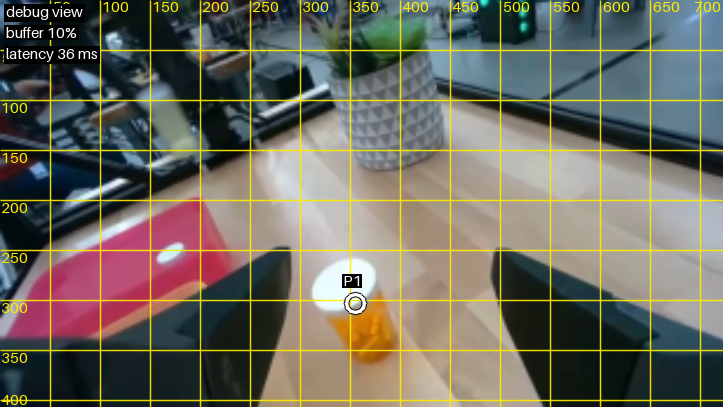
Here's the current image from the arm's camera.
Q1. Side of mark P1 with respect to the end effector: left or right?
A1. Left

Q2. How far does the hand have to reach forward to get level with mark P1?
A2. About 0.095 m

